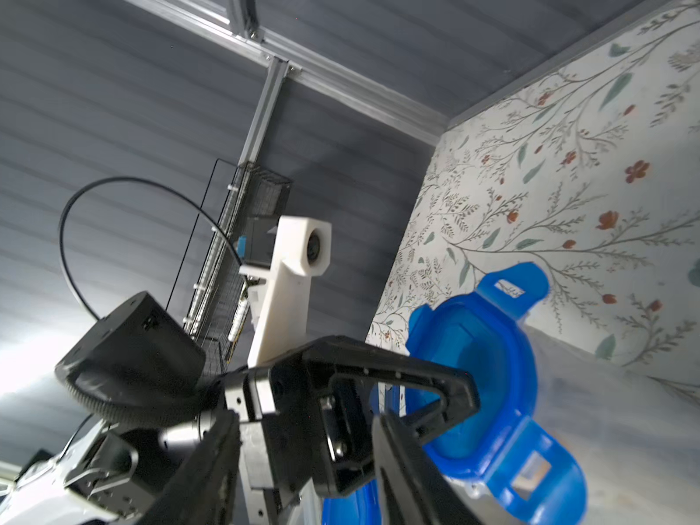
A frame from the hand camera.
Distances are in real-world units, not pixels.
Query: How far apart, point to point, are the point at <265, 418> and the point at <354, 90>? Round it.
Result: 66 centimetres
Query: How far off is the point at <277, 144> from whoever took this picture? Round it.
Result: 63 centimetres
Query: does the camera sit more than 8 centimetres from the point at <285, 438>
Result: Yep
Query: please estimate depth for the point at <265, 418>
Round it.
Result: 13 centimetres
Query: What depth would a depth sensor at the camera report for the point at <7, 194>? Round it.
Result: 51 centimetres
Query: What depth would a depth sensor at the camera report for the point at <63, 55>? Round it.
Result: 51 centimetres
